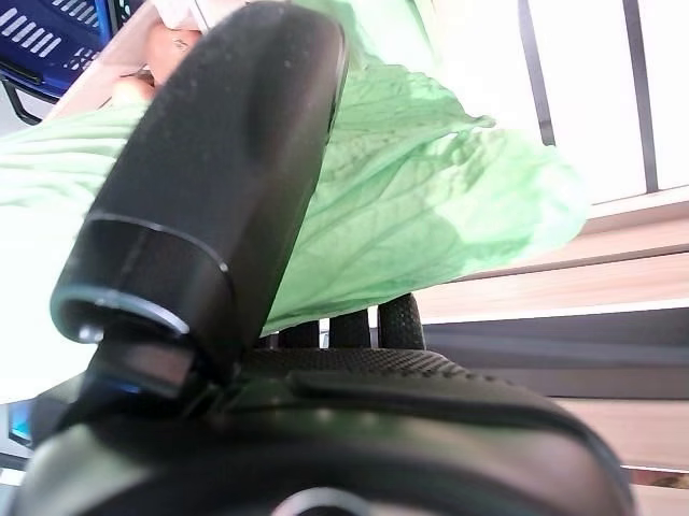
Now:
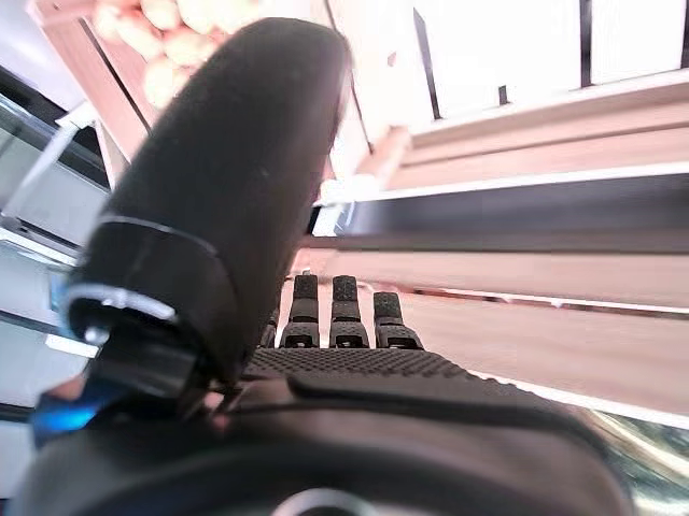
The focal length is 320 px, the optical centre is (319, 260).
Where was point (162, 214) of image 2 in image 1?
on the gripper
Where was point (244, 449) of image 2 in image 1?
on the gripper
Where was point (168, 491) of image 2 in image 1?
on the gripper
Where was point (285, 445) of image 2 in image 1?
on the gripper
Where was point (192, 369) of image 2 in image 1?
on the gripper
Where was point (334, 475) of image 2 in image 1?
on the gripper
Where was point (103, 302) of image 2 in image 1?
on the gripper
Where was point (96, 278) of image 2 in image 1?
on the gripper
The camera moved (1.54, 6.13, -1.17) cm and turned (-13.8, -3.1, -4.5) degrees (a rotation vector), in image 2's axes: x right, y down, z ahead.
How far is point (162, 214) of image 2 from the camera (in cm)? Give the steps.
In image 1: it moves with the camera, so can't triangulate
Estimated depth ~ 5.5 cm
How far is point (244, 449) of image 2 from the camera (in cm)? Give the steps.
In image 1: it moves with the camera, so can't triangulate
Estimated depth ~ 4.5 cm
